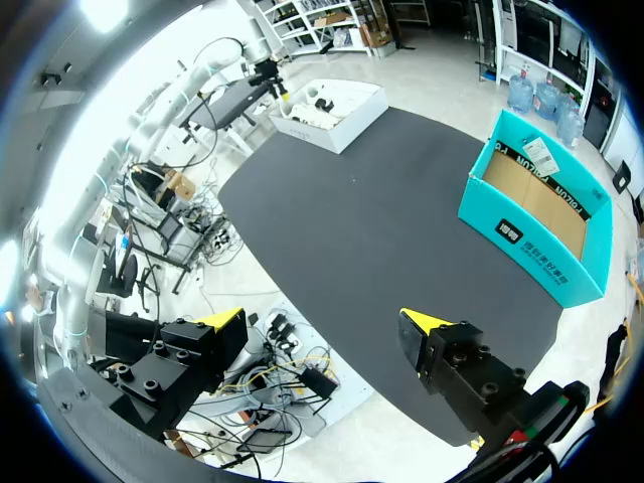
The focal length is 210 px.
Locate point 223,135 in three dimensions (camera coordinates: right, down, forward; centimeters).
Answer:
(-154.9, -158.5, 278.4)

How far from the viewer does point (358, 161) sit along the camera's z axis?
60.3 cm

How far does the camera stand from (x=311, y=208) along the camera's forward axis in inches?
23.51

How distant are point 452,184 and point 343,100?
1.538 ft

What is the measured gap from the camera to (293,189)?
0.655 meters

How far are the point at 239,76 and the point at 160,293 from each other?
4095 mm

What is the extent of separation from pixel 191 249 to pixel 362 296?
76.87 inches

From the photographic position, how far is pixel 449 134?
52.1 cm

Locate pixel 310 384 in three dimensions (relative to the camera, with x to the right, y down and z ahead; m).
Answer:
(-0.072, 0.809, 0.962)

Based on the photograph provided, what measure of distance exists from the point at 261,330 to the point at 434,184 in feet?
4.019

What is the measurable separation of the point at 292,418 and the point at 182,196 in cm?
273.4

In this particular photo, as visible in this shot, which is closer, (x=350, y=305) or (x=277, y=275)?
(x=350, y=305)

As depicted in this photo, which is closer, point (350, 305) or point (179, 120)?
point (350, 305)

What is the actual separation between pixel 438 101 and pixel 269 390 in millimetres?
2777

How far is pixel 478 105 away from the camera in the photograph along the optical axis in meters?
1.398

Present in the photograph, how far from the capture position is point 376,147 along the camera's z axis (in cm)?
59.9

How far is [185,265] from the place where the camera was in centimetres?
182.3

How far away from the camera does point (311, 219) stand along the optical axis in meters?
0.583

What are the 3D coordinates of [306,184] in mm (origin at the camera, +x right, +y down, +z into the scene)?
(-53, -162, 643)

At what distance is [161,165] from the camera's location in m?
3.337

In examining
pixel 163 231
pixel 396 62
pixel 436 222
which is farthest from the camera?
pixel 396 62

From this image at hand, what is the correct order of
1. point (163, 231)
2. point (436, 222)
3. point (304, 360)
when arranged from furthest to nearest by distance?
point (163, 231) > point (304, 360) > point (436, 222)

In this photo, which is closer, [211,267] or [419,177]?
[419,177]
